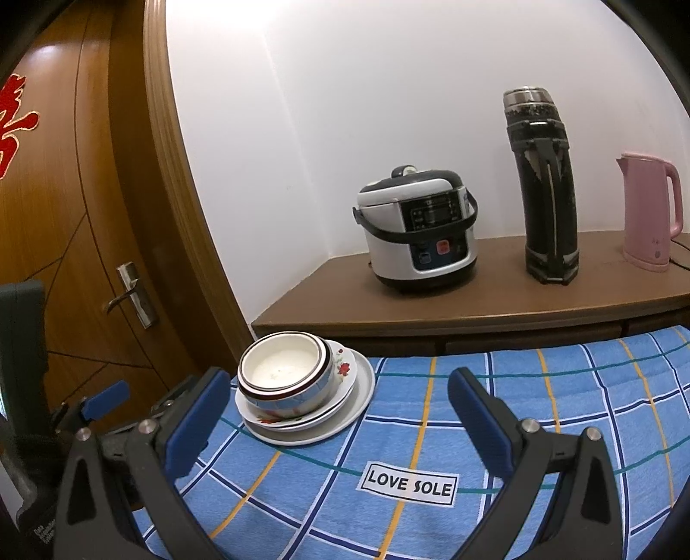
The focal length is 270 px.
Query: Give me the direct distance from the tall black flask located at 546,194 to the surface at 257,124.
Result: About 65.5 cm apart.
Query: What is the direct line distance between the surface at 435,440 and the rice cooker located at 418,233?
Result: 29.4 cm or so.
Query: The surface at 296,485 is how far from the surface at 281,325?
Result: Approximately 31.9 cm.
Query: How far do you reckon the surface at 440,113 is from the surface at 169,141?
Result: That's roughly 63.8 cm.
